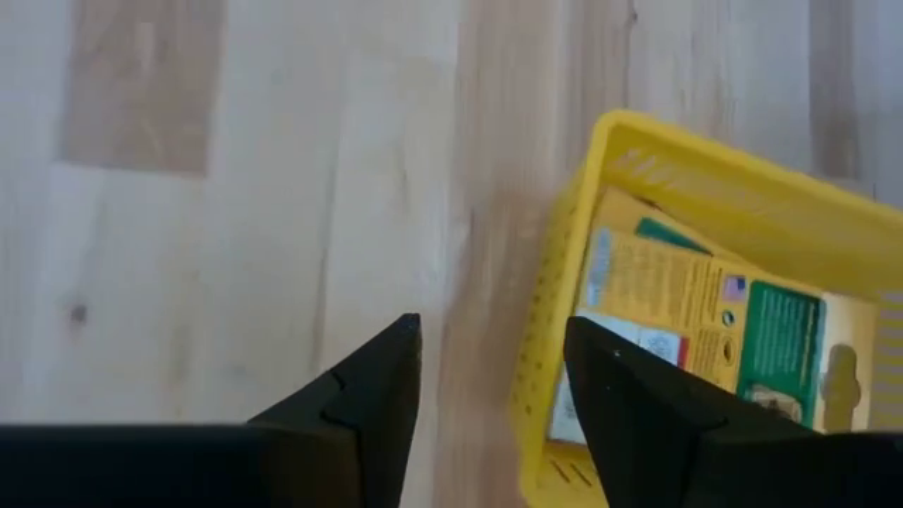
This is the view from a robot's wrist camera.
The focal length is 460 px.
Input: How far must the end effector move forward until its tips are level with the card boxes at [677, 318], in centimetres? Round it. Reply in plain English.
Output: The card boxes at [677, 318]: 4 cm.
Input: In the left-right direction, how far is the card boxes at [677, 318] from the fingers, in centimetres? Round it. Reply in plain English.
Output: Best guess: 7 cm to the right.
